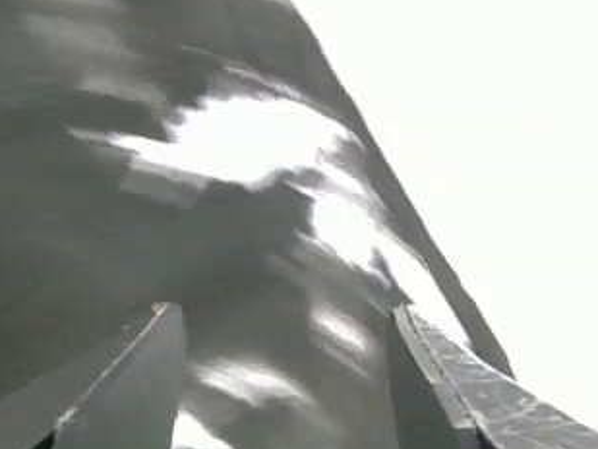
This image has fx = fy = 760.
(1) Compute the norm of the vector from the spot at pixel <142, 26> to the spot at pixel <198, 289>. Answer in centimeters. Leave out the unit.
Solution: 8
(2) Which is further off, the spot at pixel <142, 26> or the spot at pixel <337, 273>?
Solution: spot at pixel <337, 273>
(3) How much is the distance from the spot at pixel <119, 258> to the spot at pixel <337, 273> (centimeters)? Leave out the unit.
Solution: 8
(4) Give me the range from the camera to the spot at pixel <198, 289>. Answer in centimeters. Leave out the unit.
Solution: 23
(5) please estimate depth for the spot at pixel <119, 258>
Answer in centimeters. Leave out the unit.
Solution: 22
